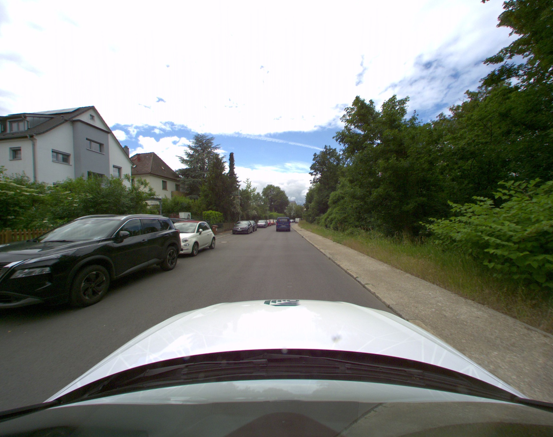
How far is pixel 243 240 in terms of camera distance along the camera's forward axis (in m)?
16.8

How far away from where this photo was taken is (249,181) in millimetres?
69872

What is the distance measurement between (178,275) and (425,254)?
684 centimetres

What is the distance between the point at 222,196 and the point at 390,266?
23357 millimetres

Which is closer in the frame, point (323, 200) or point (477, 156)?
point (477, 156)

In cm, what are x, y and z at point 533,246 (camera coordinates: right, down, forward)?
(393, 43, 326)

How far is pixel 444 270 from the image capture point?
15.3ft

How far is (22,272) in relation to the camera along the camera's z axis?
3375 mm

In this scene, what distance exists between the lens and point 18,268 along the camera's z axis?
3.23 m

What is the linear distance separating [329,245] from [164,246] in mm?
8540

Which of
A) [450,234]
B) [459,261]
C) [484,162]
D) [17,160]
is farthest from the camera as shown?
[17,160]

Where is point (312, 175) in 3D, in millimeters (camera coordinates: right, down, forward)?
(6826, -7952, 40289)

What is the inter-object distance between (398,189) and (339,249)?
21.5 feet

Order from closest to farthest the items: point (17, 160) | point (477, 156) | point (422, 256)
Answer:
1. point (422, 256)
2. point (477, 156)
3. point (17, 160)

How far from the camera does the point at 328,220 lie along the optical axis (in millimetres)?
26069

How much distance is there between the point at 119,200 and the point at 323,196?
1307 inches

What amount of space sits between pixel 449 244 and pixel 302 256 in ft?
16.7

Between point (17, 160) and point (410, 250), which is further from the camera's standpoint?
point (17, 160)

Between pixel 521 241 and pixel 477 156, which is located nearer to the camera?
pixel 521 241

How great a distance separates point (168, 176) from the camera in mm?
36612

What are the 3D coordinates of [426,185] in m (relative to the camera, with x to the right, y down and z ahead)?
(10.74, -2.36, 15.33)

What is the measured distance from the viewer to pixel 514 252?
3.24 m

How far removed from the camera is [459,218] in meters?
4.20
